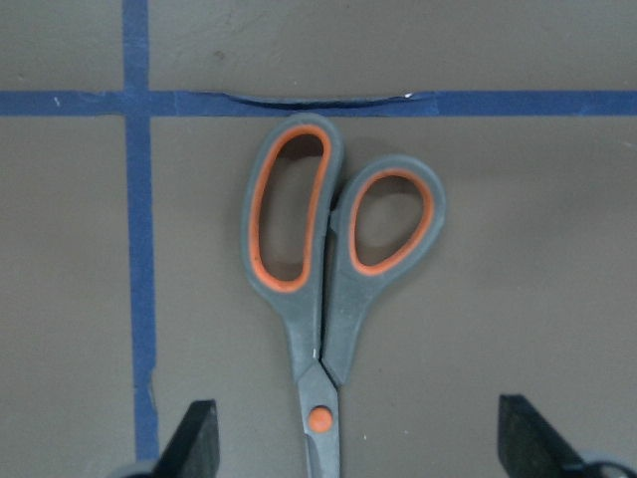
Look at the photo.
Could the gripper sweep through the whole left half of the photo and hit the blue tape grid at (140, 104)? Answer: yes
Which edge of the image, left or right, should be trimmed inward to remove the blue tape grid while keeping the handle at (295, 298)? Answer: left
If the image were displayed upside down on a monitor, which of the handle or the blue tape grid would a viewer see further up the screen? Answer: the handle
